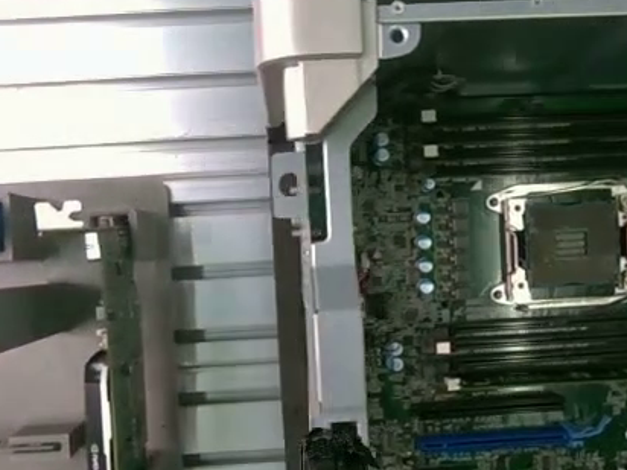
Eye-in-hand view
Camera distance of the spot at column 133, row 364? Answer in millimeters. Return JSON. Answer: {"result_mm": 317}
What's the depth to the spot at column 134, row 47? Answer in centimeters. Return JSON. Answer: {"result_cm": 37.8}
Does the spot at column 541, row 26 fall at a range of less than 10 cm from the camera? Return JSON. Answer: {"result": false}
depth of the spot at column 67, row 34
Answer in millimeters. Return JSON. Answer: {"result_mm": 377}
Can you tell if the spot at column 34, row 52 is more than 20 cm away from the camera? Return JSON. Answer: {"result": true}
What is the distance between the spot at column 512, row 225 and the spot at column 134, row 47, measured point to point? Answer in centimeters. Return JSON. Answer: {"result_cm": 25.6}
